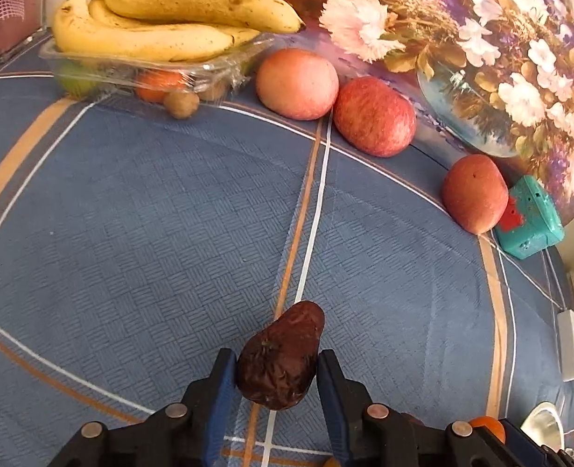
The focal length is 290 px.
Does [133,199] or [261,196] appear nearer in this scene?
[133,199]

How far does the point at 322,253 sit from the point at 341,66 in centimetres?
20.6

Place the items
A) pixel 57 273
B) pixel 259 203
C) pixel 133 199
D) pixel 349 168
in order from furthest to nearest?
pixel 349 168
pixel 259 203
pixel 133 199
pixel 57 273

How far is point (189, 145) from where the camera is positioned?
18.7 centimetres

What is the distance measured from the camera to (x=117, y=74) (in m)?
0.168

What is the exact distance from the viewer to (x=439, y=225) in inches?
9.37

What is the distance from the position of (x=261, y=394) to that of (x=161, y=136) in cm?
17.8

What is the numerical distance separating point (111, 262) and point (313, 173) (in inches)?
5.84

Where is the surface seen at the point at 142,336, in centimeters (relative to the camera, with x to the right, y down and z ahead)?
(-7.0, 4.8, 12.0)

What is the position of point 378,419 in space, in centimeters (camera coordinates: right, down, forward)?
(2.7, 5.1, 6.5)

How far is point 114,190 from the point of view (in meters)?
0.152

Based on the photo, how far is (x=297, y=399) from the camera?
0.102m

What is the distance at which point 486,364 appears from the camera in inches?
7.18

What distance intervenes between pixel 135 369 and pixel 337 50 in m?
0.310

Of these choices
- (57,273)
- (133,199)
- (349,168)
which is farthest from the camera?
(349,168)

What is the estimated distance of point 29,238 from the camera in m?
0.118

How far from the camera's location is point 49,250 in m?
0.120

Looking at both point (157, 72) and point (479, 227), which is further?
point (479, 227)

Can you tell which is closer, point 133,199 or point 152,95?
point 133,199

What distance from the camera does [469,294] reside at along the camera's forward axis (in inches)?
8.22

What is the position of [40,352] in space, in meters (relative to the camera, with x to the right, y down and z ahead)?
(-0.124, 0.053, 0.094)

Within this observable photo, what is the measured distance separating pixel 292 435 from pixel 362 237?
5.28 inches

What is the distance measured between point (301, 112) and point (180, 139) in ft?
0.338
